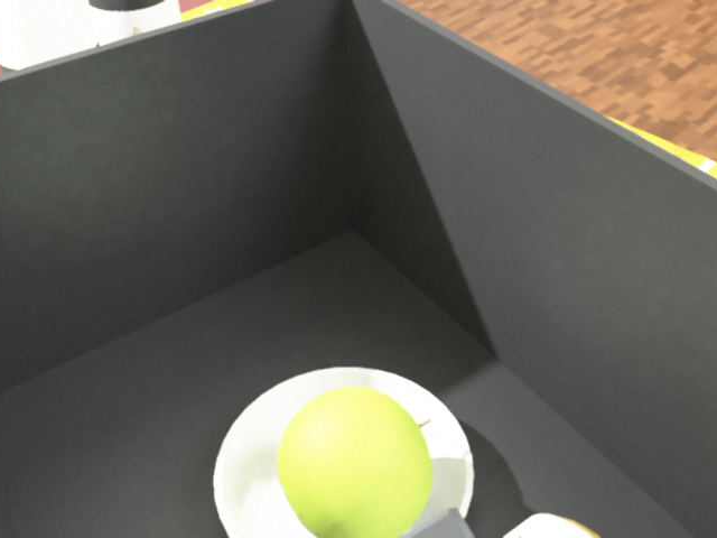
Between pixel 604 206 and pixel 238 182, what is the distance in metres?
0.208

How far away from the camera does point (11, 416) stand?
40.7 cm

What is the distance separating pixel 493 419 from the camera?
1.305 ft

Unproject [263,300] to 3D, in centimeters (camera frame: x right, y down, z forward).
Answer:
(-5.7, 1.9, 46.6)

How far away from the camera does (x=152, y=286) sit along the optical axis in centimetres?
44.0

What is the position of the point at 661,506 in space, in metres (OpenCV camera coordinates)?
(0.141, 0.110, 0.358)

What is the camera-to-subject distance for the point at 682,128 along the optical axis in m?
2.165

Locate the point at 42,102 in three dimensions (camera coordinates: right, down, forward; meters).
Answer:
(-0.139, -0.073, 0.344)

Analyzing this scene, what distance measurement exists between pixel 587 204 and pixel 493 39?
2.412 m

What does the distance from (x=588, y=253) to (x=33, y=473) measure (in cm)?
28.3

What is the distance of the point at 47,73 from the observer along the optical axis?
0.338 m

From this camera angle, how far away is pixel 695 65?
95.58 inches

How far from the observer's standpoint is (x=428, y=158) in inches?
15.86

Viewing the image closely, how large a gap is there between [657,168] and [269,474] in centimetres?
22.2

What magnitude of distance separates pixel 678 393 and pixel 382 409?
0.401ft

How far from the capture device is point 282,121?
0.429 metres

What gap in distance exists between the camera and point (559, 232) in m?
0.340

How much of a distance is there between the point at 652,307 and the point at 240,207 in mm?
235
